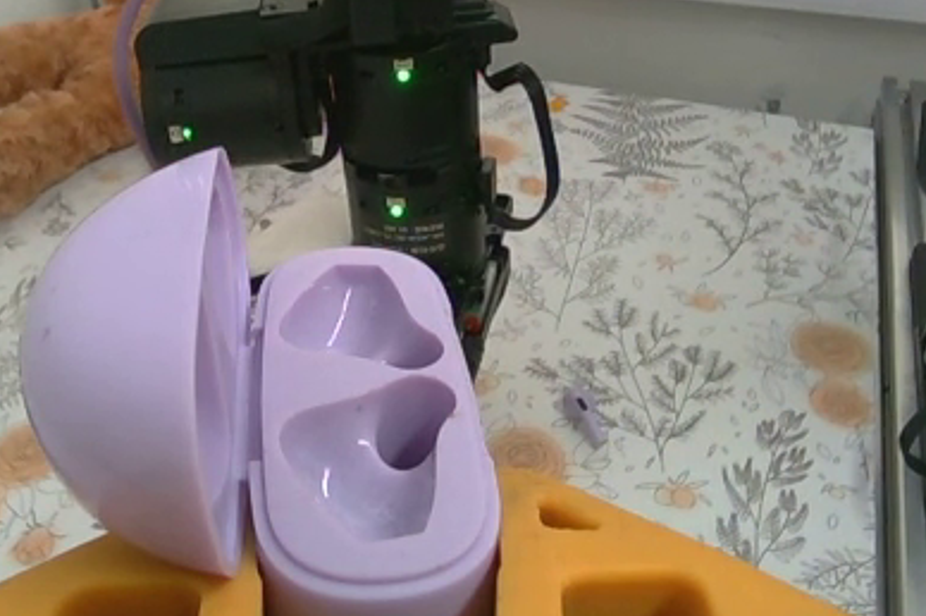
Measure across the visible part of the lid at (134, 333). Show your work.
Actual size ~ 3.0 cm
Edges: (130, 541), (137, 185)
Apparent size = sqrt((137 - 130)**2 + (541 - 185)**2) = 356 px
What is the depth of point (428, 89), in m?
0.348
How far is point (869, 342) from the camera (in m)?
0.487
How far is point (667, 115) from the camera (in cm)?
70.1
